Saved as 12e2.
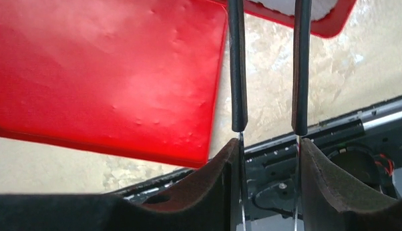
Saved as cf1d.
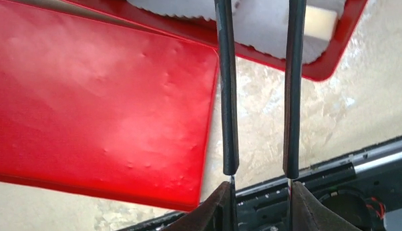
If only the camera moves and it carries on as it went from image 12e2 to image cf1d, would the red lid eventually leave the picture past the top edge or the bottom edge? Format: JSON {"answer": "the bottom edge"}
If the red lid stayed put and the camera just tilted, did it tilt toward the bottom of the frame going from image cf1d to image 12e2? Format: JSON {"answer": "yes"}
